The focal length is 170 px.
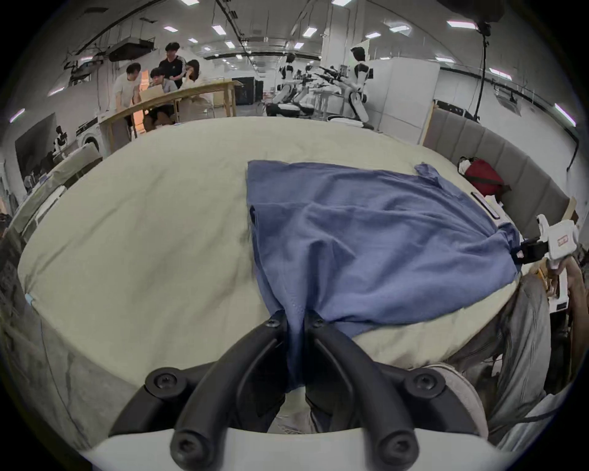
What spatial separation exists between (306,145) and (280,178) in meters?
0.25

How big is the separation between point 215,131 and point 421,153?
1002mm

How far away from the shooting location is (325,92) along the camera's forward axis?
2932mm

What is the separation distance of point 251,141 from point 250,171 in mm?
232

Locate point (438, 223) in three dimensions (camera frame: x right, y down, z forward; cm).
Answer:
(20.2, -1.8, 19.1)

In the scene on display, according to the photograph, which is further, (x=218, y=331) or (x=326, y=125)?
(x=326, y=125)

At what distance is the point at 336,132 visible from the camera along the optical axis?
62.8 centimetres

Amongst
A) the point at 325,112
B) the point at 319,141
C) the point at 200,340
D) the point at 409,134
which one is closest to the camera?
the point at 200,340

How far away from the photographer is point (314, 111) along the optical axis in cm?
391.5

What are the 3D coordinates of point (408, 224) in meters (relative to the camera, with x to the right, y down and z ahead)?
(0.140, -0.015, 0.186)

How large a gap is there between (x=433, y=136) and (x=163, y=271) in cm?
154.4

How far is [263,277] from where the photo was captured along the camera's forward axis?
0.14 m

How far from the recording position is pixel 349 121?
6.887ft

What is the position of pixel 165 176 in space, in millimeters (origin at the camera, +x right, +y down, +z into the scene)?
(-249, -115, 262)

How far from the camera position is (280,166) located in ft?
0.89

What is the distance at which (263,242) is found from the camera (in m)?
0.15

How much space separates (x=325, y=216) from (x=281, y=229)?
0.162 ft

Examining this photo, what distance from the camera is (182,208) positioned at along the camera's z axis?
0.644ft

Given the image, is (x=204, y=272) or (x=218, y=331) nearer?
(x=218, y=331)

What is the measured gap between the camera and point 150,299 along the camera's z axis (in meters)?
0.11

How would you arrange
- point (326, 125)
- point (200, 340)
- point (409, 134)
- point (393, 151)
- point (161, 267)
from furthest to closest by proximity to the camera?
point (409, 134)
point (326, 125)
point (393, 151)
point (161, 267)
point (200, 340)

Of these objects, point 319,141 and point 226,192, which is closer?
point 226,192

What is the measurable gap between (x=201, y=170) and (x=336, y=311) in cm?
31.0
